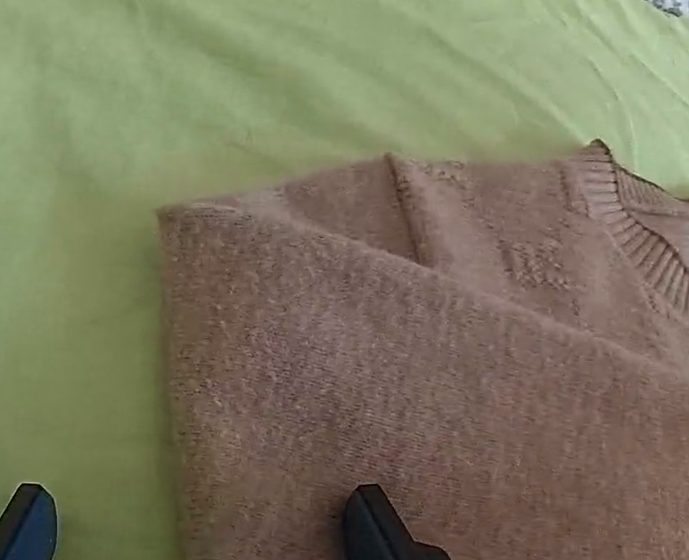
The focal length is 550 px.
how far away is the beige knitted sweater seen at (521,413) from the camera in this shot
Looking through the camera, the beige knitted sweater seen at (521,413) is about 0.134 metres away.
Between the spot at (36,226) and the spot at (587,101), which is at greater depth?
Of the spot at (36,226) and the spot at (587,101), the one farther from the camera is the spot at (587,101).
Based on this photo, what's the distance between the beige knitted sweater seen at (521,413) and the spot at (634,368)?
The distance from the beige knitted sweater seen at (521,413) to the spot at (634,368) is 0.044 metres.
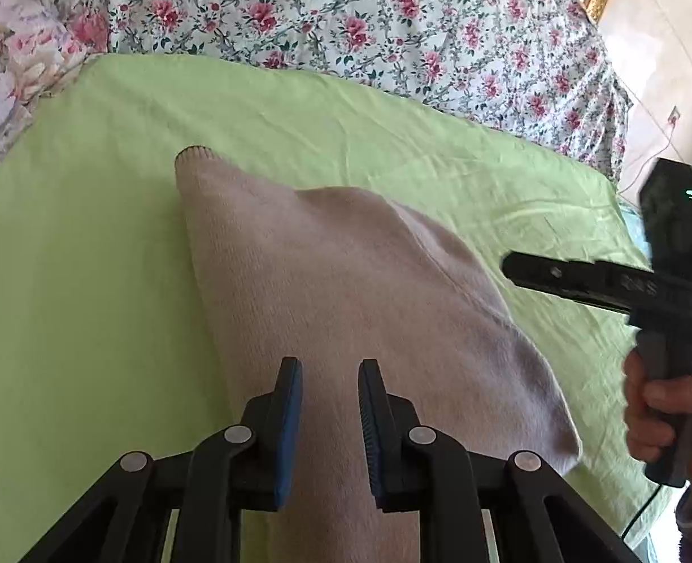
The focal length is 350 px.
how far away is the folded beige garment seen at (336,306) from the camera in this shot
Looking through the camera, the folded beige garment seen at (336,306) is about 0.204 metres away.
Between the spot at (427,406) and the spot at (407,5), which is at greater depth?
Of the spot at (427,406) and the spot at (407,5), the one farther from the camera is the spot at (407,5).
Based on this photo, what's the distance between the folded beige garment seen at (336,306) and the spot at (407,5)?
The distance from the folded beige garment seen at (336,306) to the spot at (407,5) is 0.505 metres.
